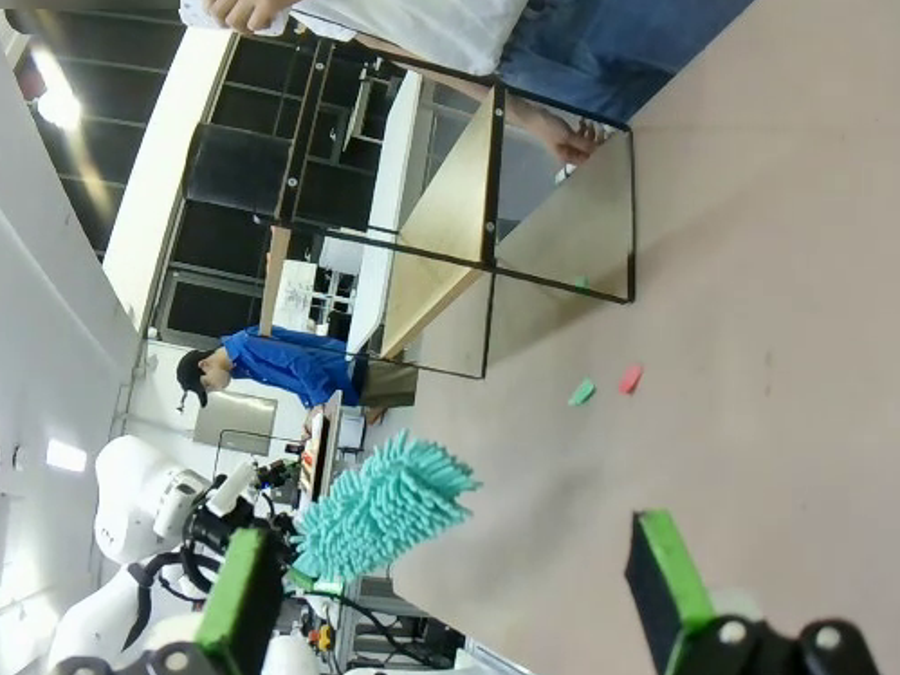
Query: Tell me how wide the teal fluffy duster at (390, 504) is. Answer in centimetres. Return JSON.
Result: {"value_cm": 10.4}
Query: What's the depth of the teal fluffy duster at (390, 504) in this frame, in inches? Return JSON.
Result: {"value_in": 24.5}
